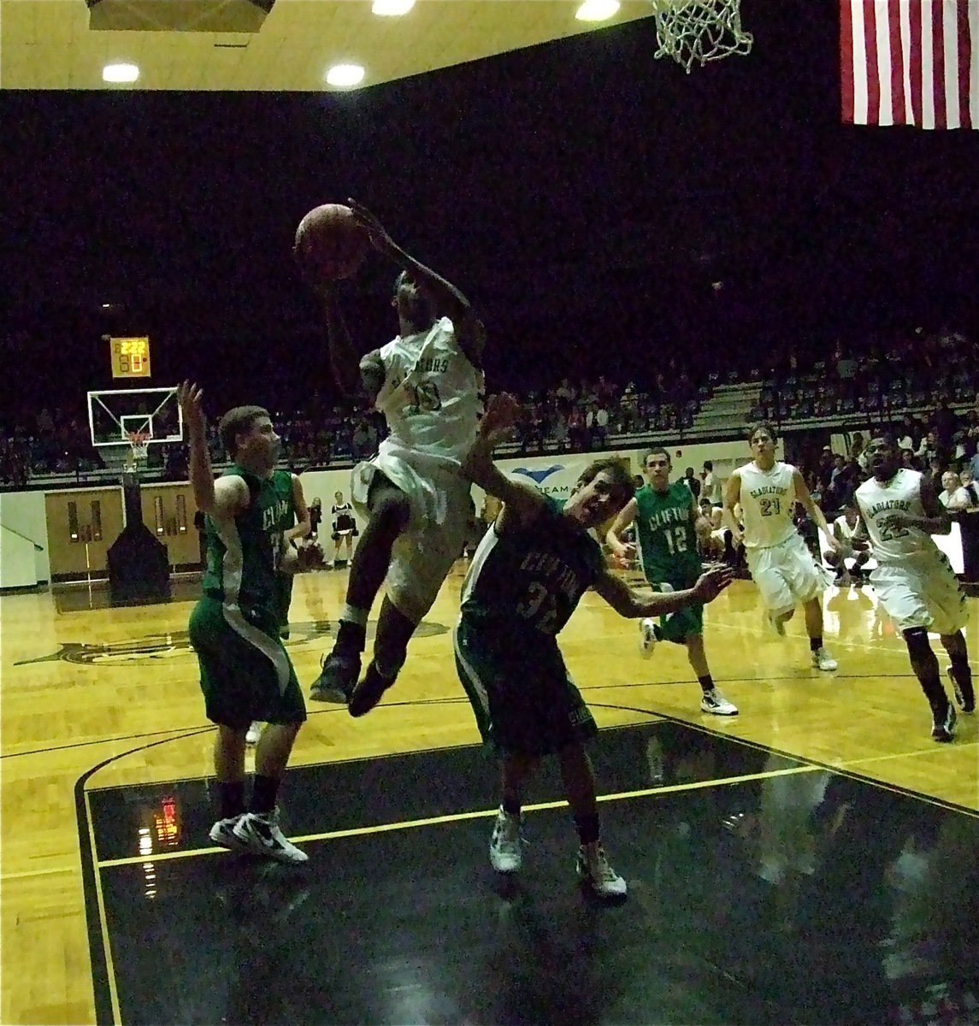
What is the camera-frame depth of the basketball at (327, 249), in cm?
339.6
